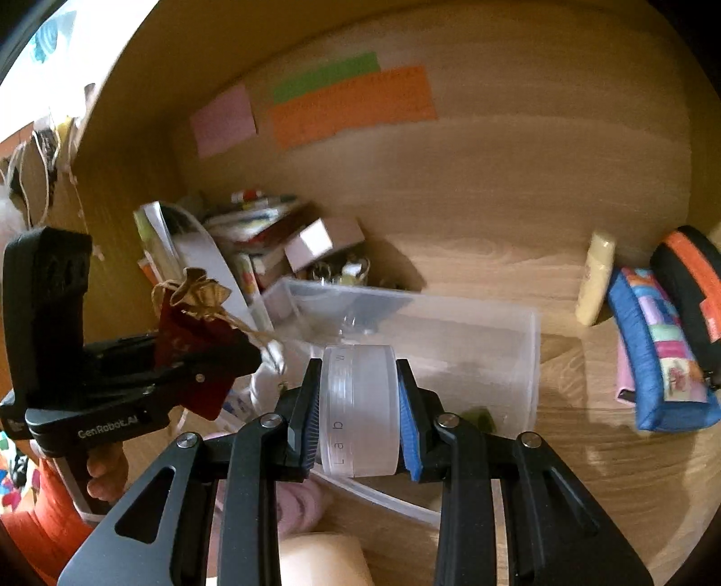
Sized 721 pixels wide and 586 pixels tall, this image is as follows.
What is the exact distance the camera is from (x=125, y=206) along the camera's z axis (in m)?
0.34

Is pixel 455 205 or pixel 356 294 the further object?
pixel 455 205

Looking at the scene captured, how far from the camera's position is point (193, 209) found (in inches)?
16.84

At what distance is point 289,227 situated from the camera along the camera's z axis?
1.098 ft

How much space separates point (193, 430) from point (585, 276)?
17.77 inches

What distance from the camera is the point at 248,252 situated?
1.021 feet

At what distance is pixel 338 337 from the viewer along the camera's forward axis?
0.32 meters

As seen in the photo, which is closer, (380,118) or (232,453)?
(232,453)

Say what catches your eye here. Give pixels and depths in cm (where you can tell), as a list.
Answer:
- black-and-orange case (694, 280)
- blue patchwork case (663, 356)
- pale tube (595, 280): 20.0 cm
- frosted jar (358, 406): 9.7 cm
- bin (496, 334): 20.6 cm

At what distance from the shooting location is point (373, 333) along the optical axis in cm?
28.7

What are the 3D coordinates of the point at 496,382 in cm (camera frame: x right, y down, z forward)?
(12.5, 7.4, 21.9)

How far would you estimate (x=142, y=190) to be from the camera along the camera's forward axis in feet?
1.18

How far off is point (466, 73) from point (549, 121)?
0.09m

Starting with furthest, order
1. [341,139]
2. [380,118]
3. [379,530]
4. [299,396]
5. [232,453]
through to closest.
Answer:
[341,139] → [380,118] → [379,530] → [299,396] → [232,453]

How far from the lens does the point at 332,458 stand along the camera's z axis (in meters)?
0.10

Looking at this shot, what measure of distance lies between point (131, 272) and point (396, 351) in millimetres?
447

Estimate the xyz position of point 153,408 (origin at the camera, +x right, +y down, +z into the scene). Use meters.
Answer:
(-0.088, 0.047, 0.090)

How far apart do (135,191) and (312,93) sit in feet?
1.15
